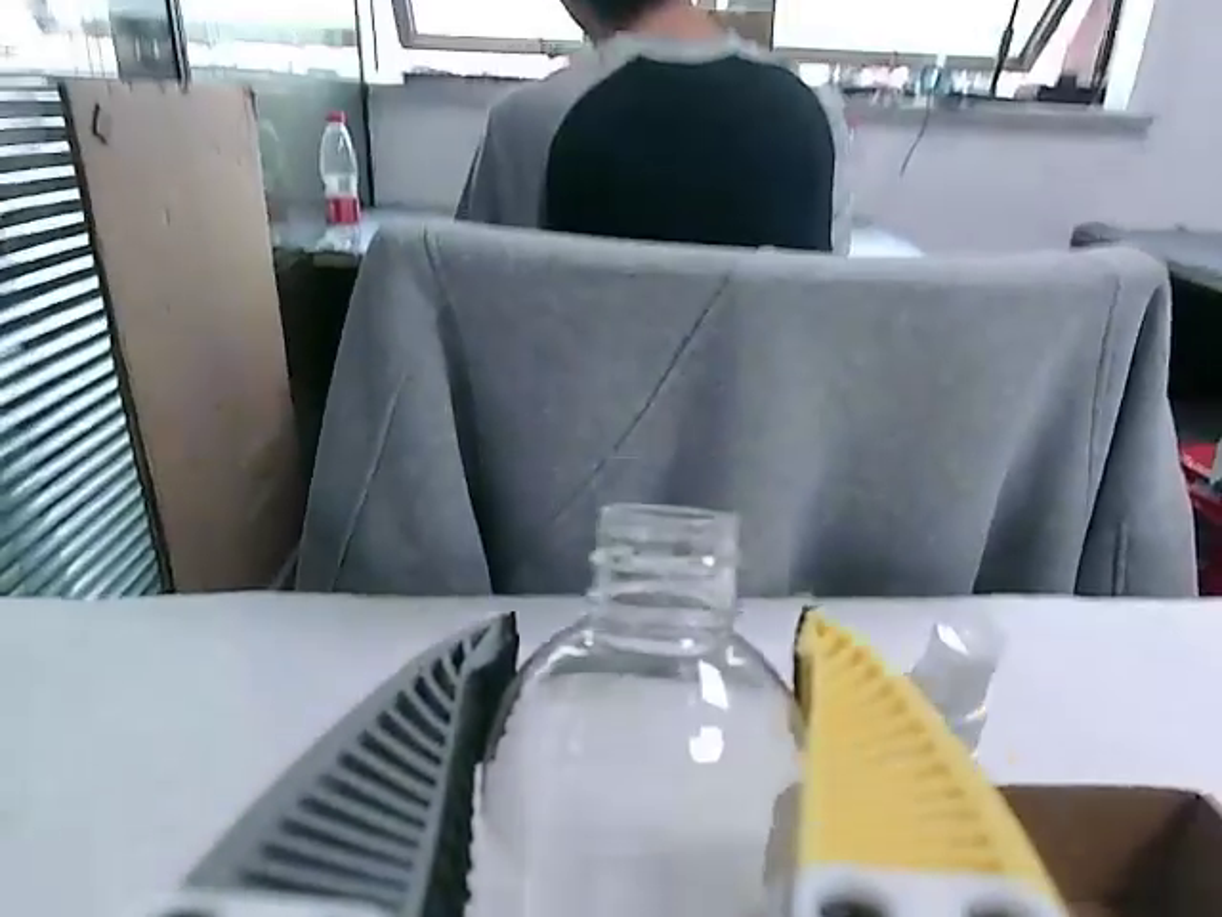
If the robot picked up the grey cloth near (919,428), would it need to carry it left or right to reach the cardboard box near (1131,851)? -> right
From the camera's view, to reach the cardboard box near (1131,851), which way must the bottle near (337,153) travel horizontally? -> right
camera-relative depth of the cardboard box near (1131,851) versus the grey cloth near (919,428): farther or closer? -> closer
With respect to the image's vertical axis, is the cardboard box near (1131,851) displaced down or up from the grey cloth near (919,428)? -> down
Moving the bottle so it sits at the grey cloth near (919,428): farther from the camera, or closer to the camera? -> closer
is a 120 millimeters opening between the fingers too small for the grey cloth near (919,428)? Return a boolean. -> true
